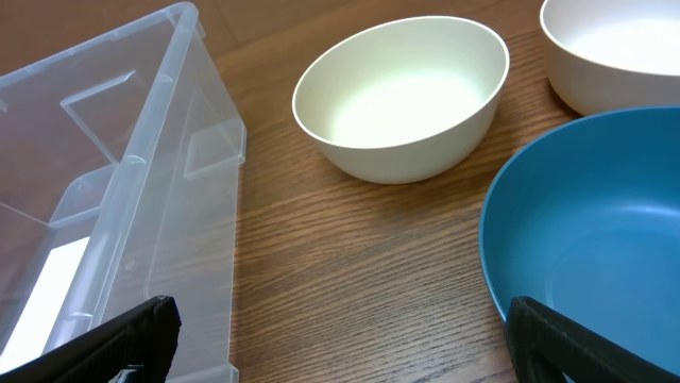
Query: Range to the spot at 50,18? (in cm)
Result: 50.4
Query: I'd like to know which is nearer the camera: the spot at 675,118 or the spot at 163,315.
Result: spot at 163,315
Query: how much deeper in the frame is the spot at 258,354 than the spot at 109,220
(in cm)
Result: 8.2
